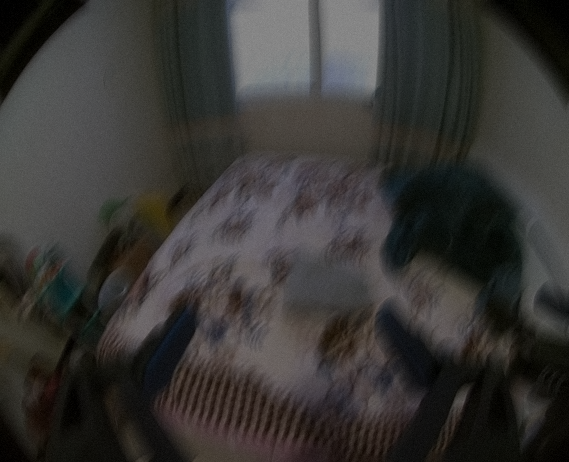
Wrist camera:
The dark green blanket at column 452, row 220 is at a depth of 0.84 metres.
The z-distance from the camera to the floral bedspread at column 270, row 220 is 1.21 metres.
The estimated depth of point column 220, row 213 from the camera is 1.31 metres.
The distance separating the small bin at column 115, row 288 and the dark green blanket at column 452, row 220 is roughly 2.19 metres.
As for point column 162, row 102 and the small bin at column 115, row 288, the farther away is point column 162, row 102.
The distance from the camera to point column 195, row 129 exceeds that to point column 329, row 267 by 0.96 metres.
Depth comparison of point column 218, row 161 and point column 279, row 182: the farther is point column 218, row 161.
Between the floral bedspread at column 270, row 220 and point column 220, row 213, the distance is 0.34 metres.
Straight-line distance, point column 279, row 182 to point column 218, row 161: 0.94 metres.
